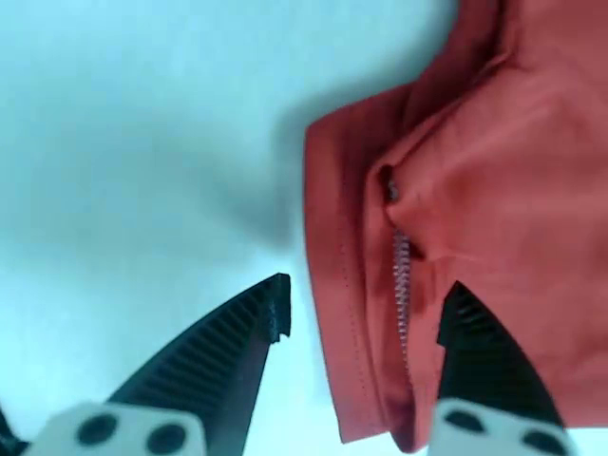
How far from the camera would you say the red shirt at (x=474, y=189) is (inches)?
4.9
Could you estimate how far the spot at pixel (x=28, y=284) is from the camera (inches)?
5.2
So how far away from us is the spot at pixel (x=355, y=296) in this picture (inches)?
5.3
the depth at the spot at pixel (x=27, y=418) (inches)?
5.8
